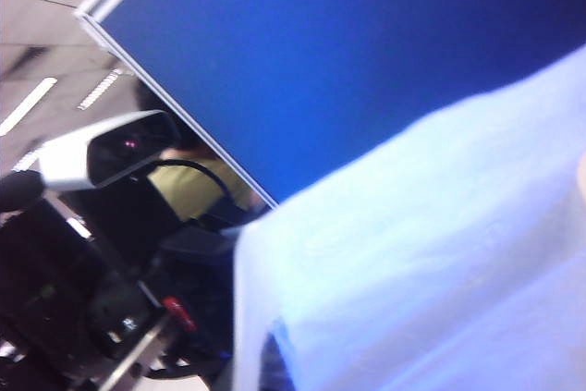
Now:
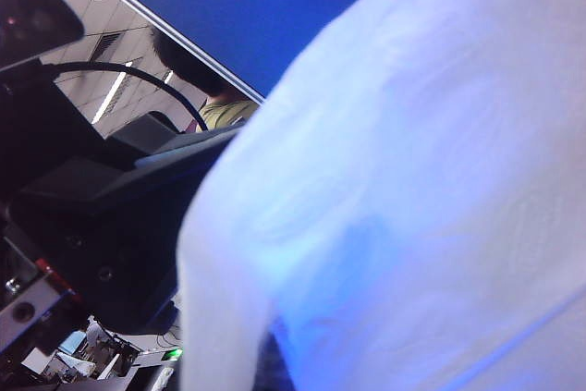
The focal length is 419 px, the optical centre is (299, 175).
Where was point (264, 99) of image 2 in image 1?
[253, 179]
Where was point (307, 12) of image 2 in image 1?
[302, 118]
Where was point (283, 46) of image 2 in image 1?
[277, 140]
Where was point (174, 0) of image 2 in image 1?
[191, 89]
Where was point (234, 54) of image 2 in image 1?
[234, 140]
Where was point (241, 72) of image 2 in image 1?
[238, 155]
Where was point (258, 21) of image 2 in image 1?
[260, 118]
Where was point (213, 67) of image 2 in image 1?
[213, 147]
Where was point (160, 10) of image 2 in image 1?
[177, 95]
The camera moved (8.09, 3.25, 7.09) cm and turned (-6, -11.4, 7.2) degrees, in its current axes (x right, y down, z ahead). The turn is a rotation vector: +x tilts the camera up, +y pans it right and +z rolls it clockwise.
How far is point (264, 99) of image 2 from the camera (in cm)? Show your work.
Same point in image 1: (253, 179)
Lens distortion: small
Corrected for the turn = (253, 179) rotated by (6, 11.4, -7.2) degrees = (335, 136)
Disparity in x = 335 - 264 = 71 px
Pixels from centre = 335 - 299 = 36 px
Depth = (focal length * move right - pixels from centre * move ahead) / disparity = (419 * 8.09 - 36 * 7.09) / 71 = (3389.71 - 255.24) / 71 = 3134.47 / 71 = 44.1 cm
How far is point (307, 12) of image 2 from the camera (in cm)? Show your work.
Same point in image 1: (302, 118)
Lens distortion: small
Corrected for the turn = (302, 118) rotated by (6, 11.4, -7.2) degrees = (377, 66)
Disparity in x = 377 - 307 = 70 px
Pixels from centre = 377 - 299 = 78 px
Depth = (focal length * move right - pixels from centre * move ahead) / disparity = (419 * 8.09 - 78 * 7.09) / 70 = (3389.71 - 553.02) / 70 = 2836.69 / 70 = 40.5 cm
